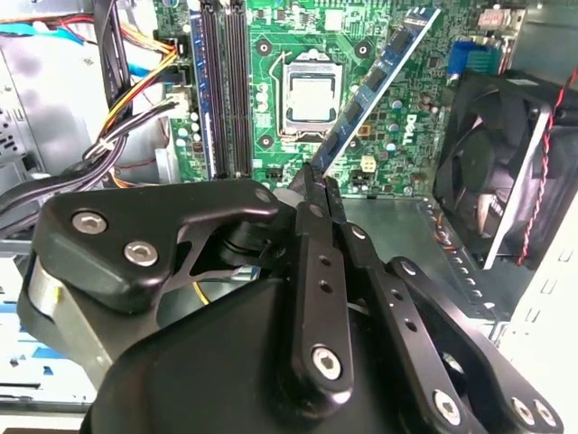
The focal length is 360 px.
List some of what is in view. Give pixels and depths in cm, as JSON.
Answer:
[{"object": "fan", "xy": [497, 163], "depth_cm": 19.2}]

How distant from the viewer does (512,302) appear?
207 mm

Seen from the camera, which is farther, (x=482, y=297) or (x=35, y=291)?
(x=482, y=297)

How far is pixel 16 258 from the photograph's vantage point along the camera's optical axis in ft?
0.655

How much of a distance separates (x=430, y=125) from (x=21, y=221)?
347mm

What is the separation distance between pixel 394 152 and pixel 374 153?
0.057 feet

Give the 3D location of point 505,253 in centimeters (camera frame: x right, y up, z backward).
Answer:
(11.7, -2.1, -19.1)

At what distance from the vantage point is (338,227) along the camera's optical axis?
5.10 inches

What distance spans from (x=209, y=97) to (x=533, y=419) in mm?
273

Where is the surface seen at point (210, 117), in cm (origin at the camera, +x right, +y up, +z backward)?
(-6.3, 7.9, -29.2)

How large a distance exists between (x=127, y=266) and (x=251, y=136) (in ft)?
0.825

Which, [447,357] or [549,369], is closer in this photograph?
[447,357]

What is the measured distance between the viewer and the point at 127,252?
7.1 centimetres

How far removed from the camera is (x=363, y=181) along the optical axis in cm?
32.6

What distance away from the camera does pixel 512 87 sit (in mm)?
180

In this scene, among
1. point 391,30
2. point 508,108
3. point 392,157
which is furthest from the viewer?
point 392,157

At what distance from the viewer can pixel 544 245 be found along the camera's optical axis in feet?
0.570

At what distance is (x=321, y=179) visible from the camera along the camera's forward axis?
0.517 ft
